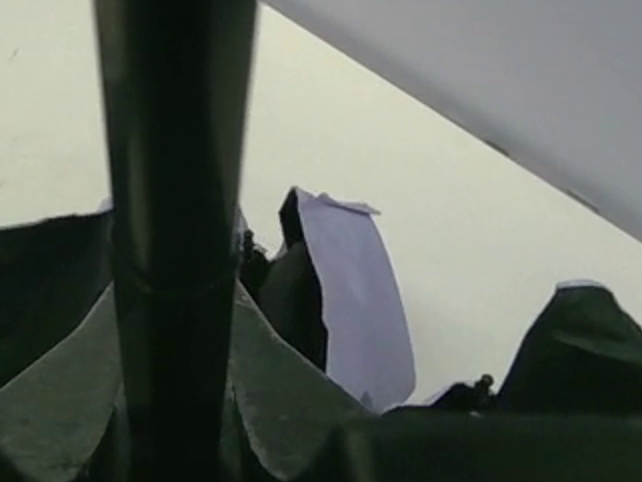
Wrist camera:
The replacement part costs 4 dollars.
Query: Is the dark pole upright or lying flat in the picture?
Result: Upright in the picture
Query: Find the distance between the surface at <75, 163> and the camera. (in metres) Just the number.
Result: 0.636
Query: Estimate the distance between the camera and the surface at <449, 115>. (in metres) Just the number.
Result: 0.714
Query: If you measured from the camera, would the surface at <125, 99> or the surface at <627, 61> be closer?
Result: surface at <125, 99>
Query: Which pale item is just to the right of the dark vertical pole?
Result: A pale lavender flap or sheet is just to the right of the pole.
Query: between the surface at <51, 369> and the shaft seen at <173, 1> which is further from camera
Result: surface at <51, 369>
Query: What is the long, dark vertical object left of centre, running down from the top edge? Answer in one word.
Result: Pole
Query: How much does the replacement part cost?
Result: The replacement part costs 4 dollars.
